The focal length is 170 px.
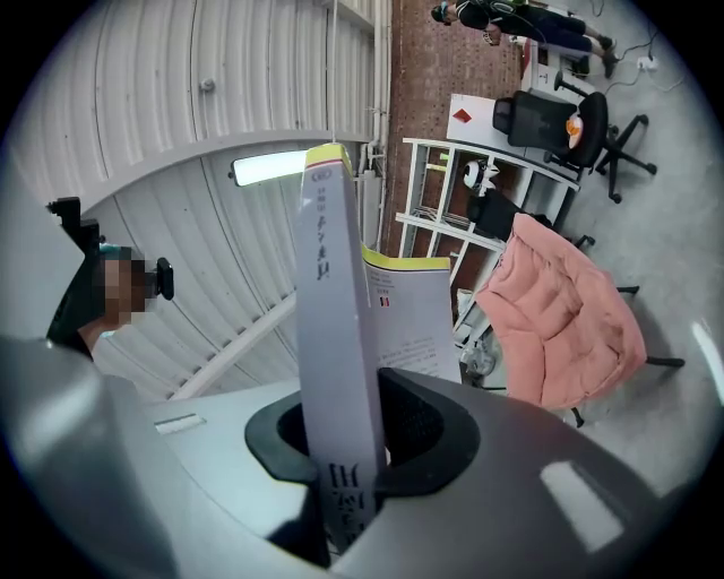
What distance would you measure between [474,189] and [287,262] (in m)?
2.453

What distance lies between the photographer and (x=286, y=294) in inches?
89.62

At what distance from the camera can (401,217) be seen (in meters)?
2.175

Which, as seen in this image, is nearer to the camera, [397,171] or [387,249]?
[397,171]

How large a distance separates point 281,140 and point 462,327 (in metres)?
4.131

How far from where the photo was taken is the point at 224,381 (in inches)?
68.08

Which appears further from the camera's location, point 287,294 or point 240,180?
point 287,294

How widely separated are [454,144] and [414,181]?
656mm

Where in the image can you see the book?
(334, 338)

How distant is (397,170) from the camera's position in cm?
239.5

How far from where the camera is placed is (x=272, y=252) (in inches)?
71.98

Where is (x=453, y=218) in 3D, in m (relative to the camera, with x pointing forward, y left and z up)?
(2.247, -1.322, 0.997)

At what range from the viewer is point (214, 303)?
1.412 m

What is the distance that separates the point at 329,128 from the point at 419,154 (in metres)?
1.136

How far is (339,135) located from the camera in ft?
5.374

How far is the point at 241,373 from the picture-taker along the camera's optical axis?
196.1 cm

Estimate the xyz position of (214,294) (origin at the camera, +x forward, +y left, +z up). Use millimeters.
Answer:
(1389, 1471, -78)

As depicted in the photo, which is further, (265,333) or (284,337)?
(284,337)
